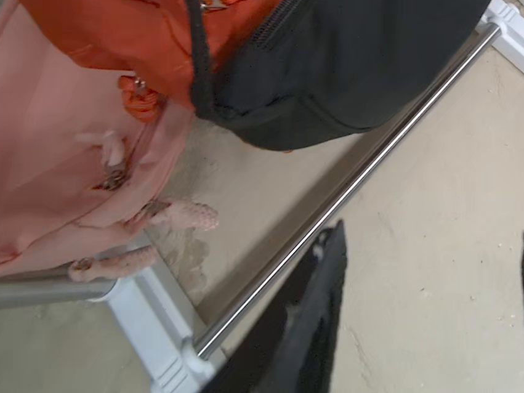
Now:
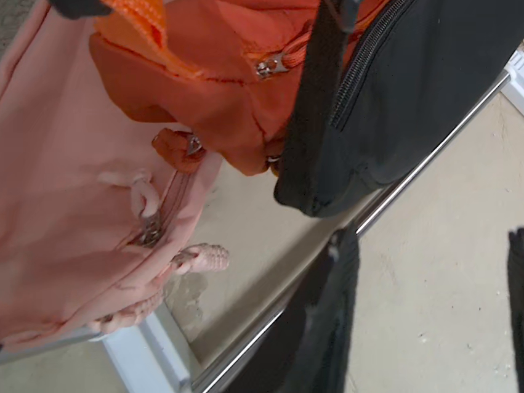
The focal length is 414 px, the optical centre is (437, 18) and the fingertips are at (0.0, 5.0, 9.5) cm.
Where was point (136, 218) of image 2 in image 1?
[102, 167]
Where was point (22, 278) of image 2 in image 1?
out of view
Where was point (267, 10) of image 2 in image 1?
out of view
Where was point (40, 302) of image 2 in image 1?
out of view
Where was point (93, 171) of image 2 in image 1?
[73, 135]
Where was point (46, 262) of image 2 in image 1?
[9, 204]
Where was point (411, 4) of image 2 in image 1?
out of view
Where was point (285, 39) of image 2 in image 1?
out of view
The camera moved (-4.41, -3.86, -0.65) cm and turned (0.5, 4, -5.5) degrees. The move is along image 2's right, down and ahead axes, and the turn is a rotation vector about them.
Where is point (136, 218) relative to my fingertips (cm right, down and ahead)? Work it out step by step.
Match in image 1: (102, 167)
Lens distortion: small
With the camera's turn undone = (102, 167) rotated by (-0.5, -4, 5.5) degrees = (36, 144)
Shift in x = 36 - 136 = -100 px
Pixels from centre = 36 - 437 = -401 px
Depth = (focal length * move right - pixels from centre * move ahead) / shift = (414 * (-4.41) - (-401) * (-0.65)) / (-100) = (-1825.74 - 260.65) / (-100) = -2086.39 / (-100) = 20.9 cm
Right of the camera ~ -15.2 cm
Down from the camera ~ 9.5 cm
From the fingertips = (right, down, depth) - fingertips = (-15.2, 9.5, 20.9) - (0.0, 5.0, 9.5) = (-15.2, 4.5, 11.4) cm
Between the fingers? no
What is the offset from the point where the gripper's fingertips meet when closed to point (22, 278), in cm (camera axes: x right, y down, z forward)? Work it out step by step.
Match in image 1: out of view, so can't triangulate
Estimated depth ~ 17.9 cm
Right of the camera ~ -18.0 cm
Down from the camera ~ 10.6 cm
From the fingertips = (right, down, depth) - fingertips = (-18.0, 10.6, 17.9) - (0.0, 5.0, 9.5) = (-18.0, 5.6, 8.4) cm
Between the fingers? no
